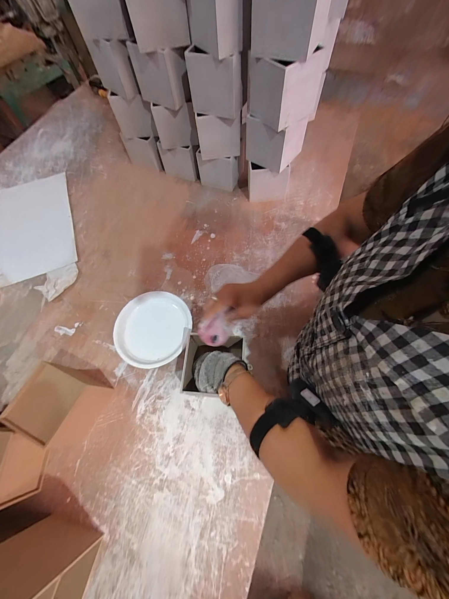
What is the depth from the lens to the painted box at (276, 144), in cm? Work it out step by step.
Edges: (245, 143), (303, 143)
Physical size parallel to the image plane ≈ 14.6 cm
Size in the image = 303 - 245 = 58 px
Focal length ≈ 230 px
Distance from the camera = focal length × physical size / size in the image = 230 × 14.6 / 58 = 57.9 cm
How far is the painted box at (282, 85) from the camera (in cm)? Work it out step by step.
Edges: (249, 113), (323, 50)
Physical size parallel to the image plane ≈ 20.6 cm
Size in the image = √((323 - 249)² + (113 - 50)²) = 97 px
Distance from the camera = focal length × physical size / size in the image = 230 × 20.6 / 97 = 48.8 cm
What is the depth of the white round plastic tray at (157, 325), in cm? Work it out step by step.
Edges: (113, 330), (191, 330)
Physical size parallel to the image plane ≈ 17.8 cm
Size in the image = 191 - 113 = 78 px
Distance from the camera = focal length × physical size / size in the image = 230 × 17.8 / 78 = 52.5 cm
